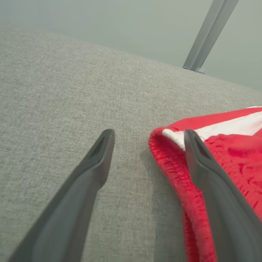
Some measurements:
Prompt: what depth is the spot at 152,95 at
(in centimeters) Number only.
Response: 19

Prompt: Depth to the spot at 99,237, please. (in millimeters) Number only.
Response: 98

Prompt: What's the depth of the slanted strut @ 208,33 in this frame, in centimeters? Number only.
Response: 48

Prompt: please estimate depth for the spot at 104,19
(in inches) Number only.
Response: 18

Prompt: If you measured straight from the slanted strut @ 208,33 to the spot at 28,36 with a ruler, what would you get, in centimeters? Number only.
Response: 47

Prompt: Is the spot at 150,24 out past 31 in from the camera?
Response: No.

